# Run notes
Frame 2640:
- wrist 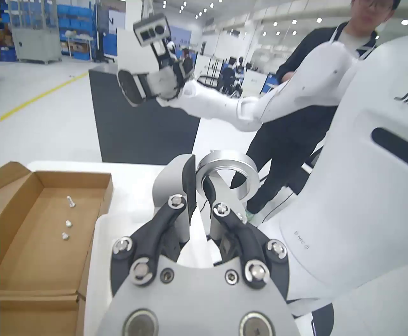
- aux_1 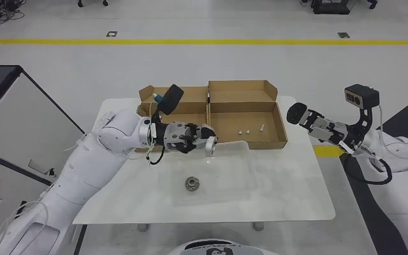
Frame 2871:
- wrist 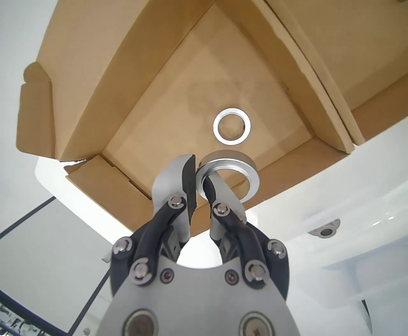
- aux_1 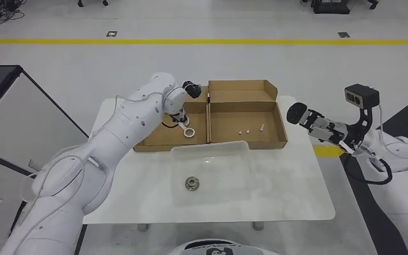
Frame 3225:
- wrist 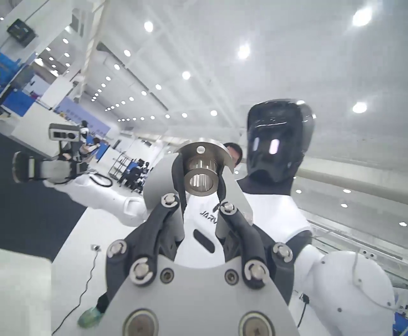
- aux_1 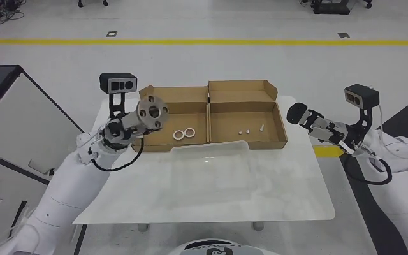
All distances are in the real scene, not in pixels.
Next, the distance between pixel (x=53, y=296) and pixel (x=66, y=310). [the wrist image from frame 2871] 0.06 m
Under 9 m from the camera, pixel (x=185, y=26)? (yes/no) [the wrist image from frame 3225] yes
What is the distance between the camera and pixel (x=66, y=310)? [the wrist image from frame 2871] 0.42 m
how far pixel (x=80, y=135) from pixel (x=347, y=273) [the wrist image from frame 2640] 2.47 m
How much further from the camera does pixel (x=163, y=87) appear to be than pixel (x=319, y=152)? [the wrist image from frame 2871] 0.03 m
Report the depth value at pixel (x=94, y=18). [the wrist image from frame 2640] 4.29 m
